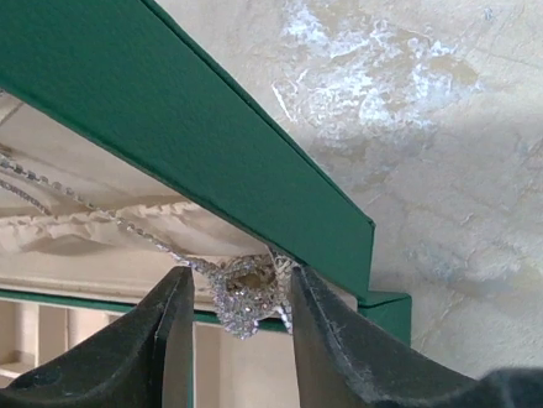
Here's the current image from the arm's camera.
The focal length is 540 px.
Operator: Tell me the distance between the camera and the point at (154, 147). Report lengths in inches. Number only.
Robot: 3.6
Operator: What's the distance to the point at (433, 150) from the camera position in inches? Number only.
Robot: 9.3
Operator: Give the depth of the point at (227, 127) relative to the camera. Report lengths in inches. Number only.
Robot: 4.4
Operator: Is it the point at (179, 32) or the point at (343, 178) that's closer to the camera?
Robot: point at (179, 32)
Operator: Depth reading at the point at (402, 236) in inches? Number only.
Robot: 9.4
Operator: Tell me how far it is between the point at (433, 150) and the point at (343, 178). Report lengths in inches. Number only.
Robot: 1.7
